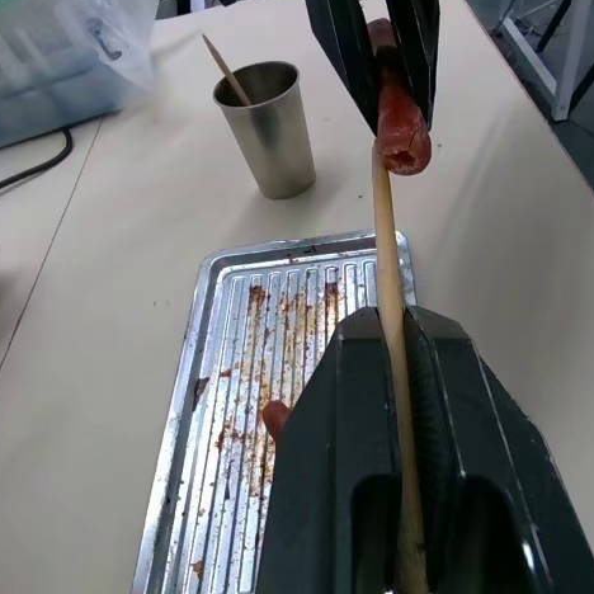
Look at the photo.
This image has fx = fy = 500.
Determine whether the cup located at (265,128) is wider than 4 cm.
yes
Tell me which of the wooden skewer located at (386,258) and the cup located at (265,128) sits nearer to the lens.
The wooden skewer is the nearer one.
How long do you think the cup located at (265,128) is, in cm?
It's about 9.8 cm long.
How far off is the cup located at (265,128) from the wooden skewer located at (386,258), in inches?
Around 10.1 in, point to point.
